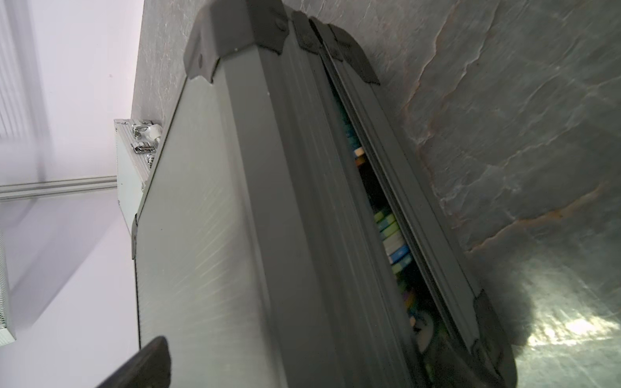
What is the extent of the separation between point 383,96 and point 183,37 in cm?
33.6

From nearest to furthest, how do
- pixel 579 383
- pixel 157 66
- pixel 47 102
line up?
pixel 579 383
pixel 157 66
pixel 47 102

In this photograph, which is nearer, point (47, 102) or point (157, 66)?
point (157, 66)

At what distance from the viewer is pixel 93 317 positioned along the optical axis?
0.68 m

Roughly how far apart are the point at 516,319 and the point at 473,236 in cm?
4.3

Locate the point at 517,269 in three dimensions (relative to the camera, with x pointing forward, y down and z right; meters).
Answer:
(0.137, 0.036, 0.104)

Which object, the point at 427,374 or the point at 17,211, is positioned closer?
the point at 427,374

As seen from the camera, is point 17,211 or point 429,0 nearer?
point 429,0

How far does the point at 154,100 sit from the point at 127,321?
1.944 feet

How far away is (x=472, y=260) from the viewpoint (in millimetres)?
150

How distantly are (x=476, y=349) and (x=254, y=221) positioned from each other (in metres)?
0.10

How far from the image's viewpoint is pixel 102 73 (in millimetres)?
560

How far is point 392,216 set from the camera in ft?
0.40

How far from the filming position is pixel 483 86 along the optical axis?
13.9cm

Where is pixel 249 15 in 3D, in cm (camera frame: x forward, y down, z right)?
(10.8, -6.7, -2.5)

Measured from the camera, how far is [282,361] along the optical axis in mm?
78

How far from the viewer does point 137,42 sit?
1.778 feet

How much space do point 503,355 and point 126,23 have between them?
0.70 meters

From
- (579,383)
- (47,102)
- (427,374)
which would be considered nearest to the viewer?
(427,374)

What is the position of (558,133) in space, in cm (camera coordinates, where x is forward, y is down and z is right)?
(12.2, -2.5, 10.8)

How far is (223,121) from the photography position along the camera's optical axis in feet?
0.34

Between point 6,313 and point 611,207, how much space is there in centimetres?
89.5

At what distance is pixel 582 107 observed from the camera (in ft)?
0.38
